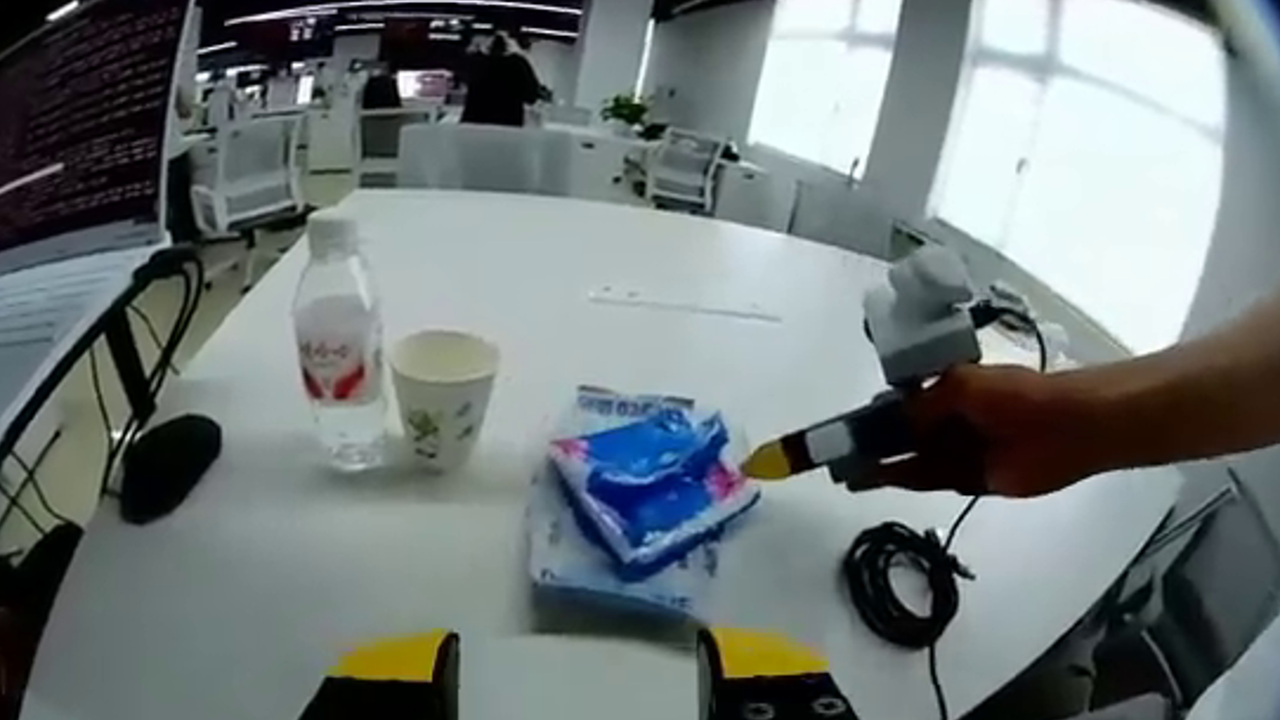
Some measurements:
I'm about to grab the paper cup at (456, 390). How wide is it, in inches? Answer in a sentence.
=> To fit around the paper cup at (456, 390), the fingers should spread 2.3 inches.
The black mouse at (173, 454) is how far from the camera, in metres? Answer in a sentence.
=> The black mouse at (173, 454) appears at a camera distance of 0.270 metres.
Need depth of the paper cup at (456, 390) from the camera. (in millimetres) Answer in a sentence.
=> The paper cup at (456, 390) appears at a camera distance of 295 millimetres.
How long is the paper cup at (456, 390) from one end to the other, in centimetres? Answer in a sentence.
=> End to end, the paper cup at (456, 390) spans about 9.2 centimetres.
